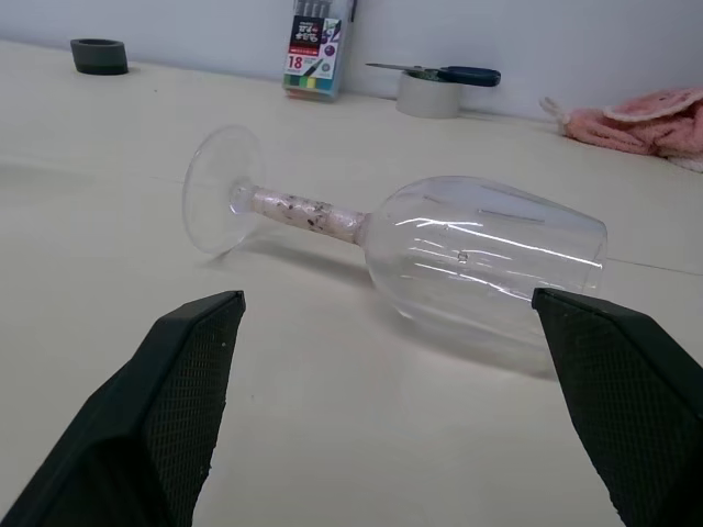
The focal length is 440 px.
Question: Need depth of the spot at (593, 336) from the camera. In meters, please.
Answer: 0.081 m

Question: What's the camera's distance to the spot at (278, 97) in meters?
Answer: 0.571 m

Question: How much more depth does the spot at (577, 146) have than the spot at (234, 331) in meters?
Answer: 0.429 m

Question: I want to know how far the spot at (236, 456) is from the camera. In meters, please.
Answer: 0.122 m

Question: closer to camera: the spot at (582, 396) or the spot at (307, 317)?
Answer: the spot at (582, 396)

